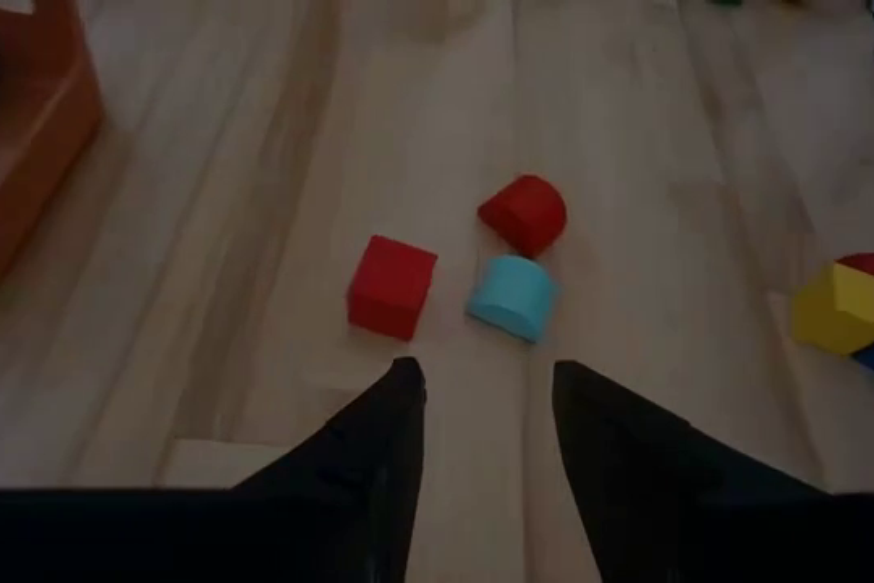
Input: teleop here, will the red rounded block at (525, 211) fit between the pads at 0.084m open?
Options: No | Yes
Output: Yes
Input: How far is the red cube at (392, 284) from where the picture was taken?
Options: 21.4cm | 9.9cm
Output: 21.4cm
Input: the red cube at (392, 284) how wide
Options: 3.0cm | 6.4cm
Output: 3.0cm
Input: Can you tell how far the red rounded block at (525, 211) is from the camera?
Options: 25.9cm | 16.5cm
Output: 25.9cm
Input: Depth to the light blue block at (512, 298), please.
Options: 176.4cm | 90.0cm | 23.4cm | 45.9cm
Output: 23.4cm
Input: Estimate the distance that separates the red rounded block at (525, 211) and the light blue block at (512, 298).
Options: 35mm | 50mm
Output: 50mm
